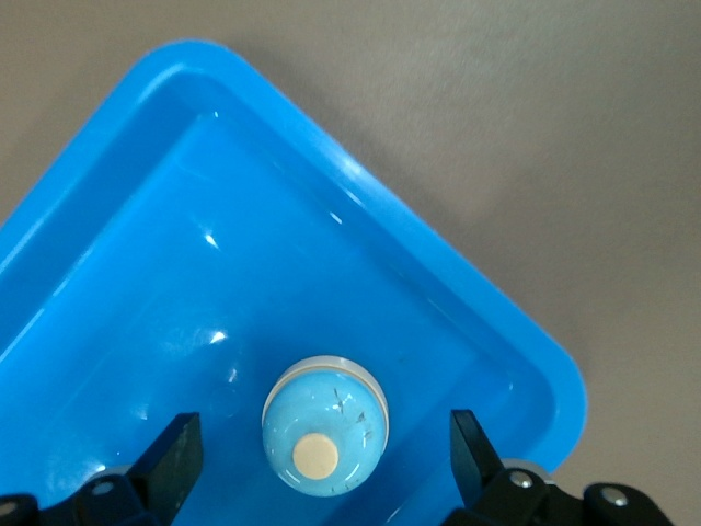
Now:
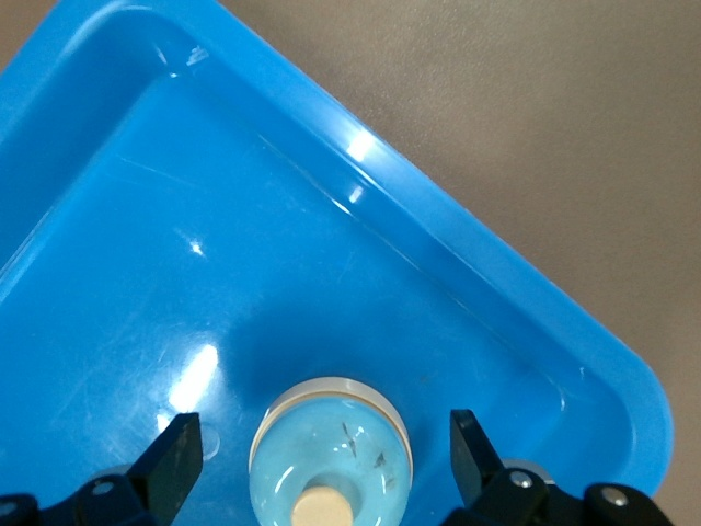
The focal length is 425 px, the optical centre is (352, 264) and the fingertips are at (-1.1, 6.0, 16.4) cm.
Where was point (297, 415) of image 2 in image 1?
[300, 383]
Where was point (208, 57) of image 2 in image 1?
[242, 106]
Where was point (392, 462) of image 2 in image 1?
[370, 420]
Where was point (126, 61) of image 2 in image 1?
[180, 106]
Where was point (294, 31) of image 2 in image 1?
[309, 81]
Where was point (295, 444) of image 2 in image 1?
[297, 404]
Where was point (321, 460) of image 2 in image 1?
[316, 416]
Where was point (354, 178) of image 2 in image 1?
[349, 202]
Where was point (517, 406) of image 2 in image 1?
[474, 383]
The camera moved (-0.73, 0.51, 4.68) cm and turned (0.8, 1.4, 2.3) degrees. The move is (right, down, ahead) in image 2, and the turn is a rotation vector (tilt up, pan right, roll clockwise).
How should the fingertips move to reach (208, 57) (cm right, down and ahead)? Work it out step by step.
In image 1: (242, 106)
Lens distortion: small
Corrected for the turn = (242, 106) rotated by (-0.8, -1.4, -2.3) degrees = (225, 116)
Shift in y = 116 - 57 = 59 px
Pixels from centre = 116 - 264 = -148 px
Depth = (focal length * move down - pixels from centre * move ahead) / shift = (425 * 0.51 - (-148) * 4.68) / 59 = (216.75 - (-692.64)) / 59 = 909.39 / 59 = 15.4 cm
Right of the camera = (x - centre x) * depth / focal length = (208 - 352) * 15.4 / 425 = -5.2 cm
Down from the camera = (y - centre y) * depth / focal length = (57 - 264) * 15.4 / 425 = -7.5 cm
From the fingertips = (right, down, depth) - fingertips = (-5.2, -7.5, 15.4) - (-1.1, 6.0, 16.4) = (-4.1, -13.5, -1.0) cm
Between the fingers? no
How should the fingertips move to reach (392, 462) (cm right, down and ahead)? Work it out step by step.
In image 1: (370, 420)
Lens distortion: small
Corrected for the turn = (370, 420) rotated by (-0.8, -1.4, -2.3) degrees = (366, 426)
Shift in y = 426 - 462 = -36 px
Pixels from centre = 426 - 264 = 162 px
Depth = (focal length * move down - pixels from centre * move ahead) / shift = (425 * 0.51 - 162 * 4.68) / (-36) = (216.75 - 758.16) / (-36) = -541.41 / (-36) = 15.0 cm
Right of the camera = (x - centre x) * depth / focal length = (392 - 352) * 15.0 / 425 = 1.4 cm
Down from the camera = (y - centre y) * depth / focal length = (462 - 264) * 15.0 / 425 = 7.0 cm
From the fingertips = (right, down, depth) - fingertips = (1.4, 7.0, 15.0) - (-1.1, 6.0, 16.4) = (2.5, 1.0, -1.4) cm
Between the fingers? maybe
